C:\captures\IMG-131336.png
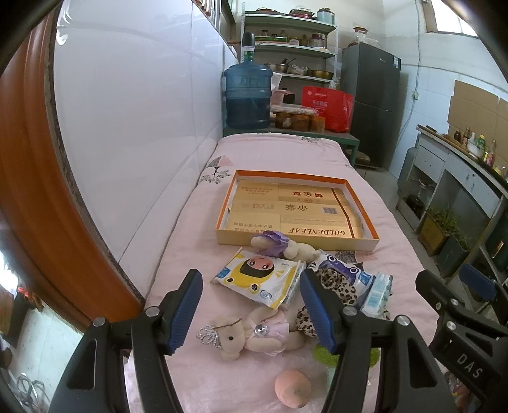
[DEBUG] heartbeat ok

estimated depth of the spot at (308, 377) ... 168 millimeters
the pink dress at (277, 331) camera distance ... 195 millimeters
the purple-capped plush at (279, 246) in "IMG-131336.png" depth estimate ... 269 millimeters
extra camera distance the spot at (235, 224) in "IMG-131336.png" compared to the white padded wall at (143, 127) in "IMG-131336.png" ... 128 millimeters
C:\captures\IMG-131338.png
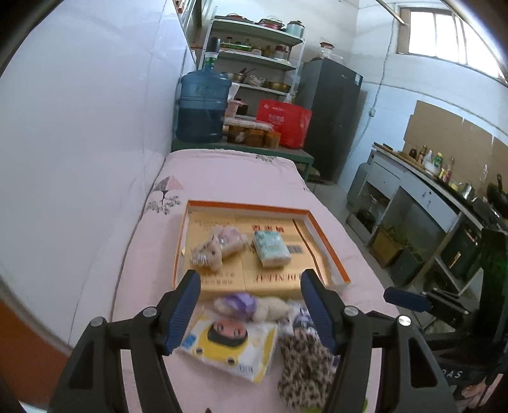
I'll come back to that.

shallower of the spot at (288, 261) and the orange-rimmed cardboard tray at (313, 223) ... The spot at (288, 261)
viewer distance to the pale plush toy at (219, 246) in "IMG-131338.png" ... 324 millimeters
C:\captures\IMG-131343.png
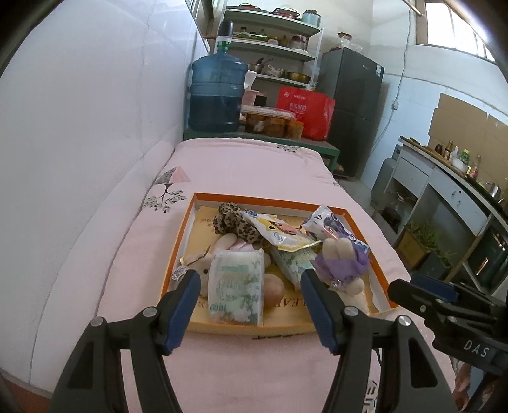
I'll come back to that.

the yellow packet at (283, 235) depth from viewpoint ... 237 millimeters
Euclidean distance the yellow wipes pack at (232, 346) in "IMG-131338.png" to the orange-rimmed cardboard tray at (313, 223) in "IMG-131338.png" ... 345 millimeters
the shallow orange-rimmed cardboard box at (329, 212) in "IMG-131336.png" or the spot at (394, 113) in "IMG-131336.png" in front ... The shallow orange-rimmed cardboard box at (329, 212) in "IMG-131336.png"
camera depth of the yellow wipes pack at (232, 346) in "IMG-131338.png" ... 196 millimeters
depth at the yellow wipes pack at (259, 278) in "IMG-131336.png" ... 251 millimeters
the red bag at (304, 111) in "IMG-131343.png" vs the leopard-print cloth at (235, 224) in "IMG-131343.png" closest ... The leopard-print cloth
